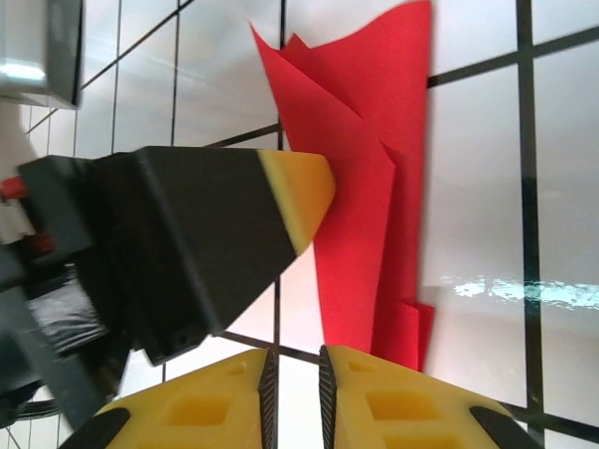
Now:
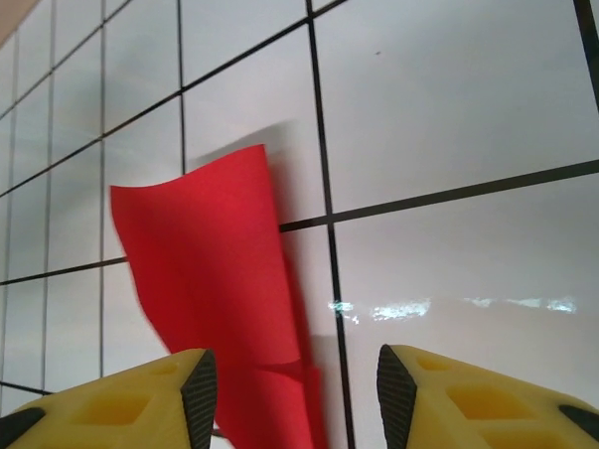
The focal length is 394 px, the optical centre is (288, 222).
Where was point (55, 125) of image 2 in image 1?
[124, 10]
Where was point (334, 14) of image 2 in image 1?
out of view
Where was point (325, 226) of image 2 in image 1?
[514, 69]
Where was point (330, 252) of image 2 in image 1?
[521, 107]
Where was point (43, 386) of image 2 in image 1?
hidden
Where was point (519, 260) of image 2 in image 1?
out of view
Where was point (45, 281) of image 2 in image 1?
hidden
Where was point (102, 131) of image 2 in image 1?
[178, 3]
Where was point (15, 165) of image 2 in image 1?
[83, 63]
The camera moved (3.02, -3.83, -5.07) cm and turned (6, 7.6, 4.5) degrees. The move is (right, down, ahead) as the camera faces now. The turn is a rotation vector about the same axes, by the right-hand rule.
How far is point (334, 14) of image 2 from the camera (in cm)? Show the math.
Same point in image 1: out of view, so can't triangulate
Estimated depth ≈ 18.3 cm
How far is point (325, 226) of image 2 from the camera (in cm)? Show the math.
Same point in image 1: (514, 69)
Lens distortion: small
With the camera's turn undone = (514, 69) rotated by (-6, -7.6, -4.5) degrees = (433, 109)
Parallax in y = 109 − 226 = -117 px
Pixels from centre = 109 − 222 = -113 px
Depth = (focal length × move down − pixels from centre × move ahead) / parallax = (394 × (-3.83) − (-113) × (-5.07)) / (-117) = (-1509.02 − 572.91) / (-117) = -2081.93 / (-117) = 17.8 cm
